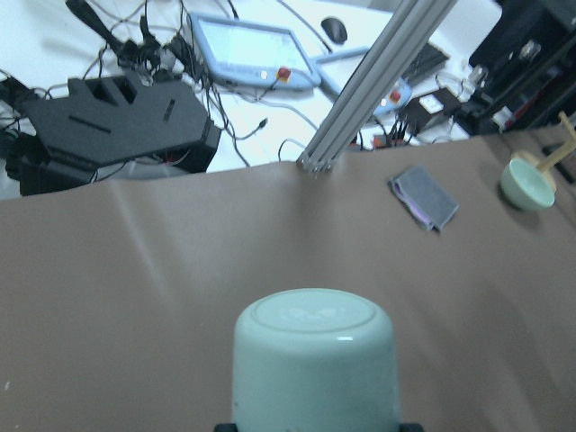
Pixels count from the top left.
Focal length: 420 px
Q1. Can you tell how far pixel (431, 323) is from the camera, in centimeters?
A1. 65.2 cm

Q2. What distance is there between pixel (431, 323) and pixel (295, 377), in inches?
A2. 23.6 in

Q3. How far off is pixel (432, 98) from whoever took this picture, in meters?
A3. 1.224 m

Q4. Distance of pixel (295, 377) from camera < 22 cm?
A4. yes

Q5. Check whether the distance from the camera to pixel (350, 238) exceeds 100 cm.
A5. no

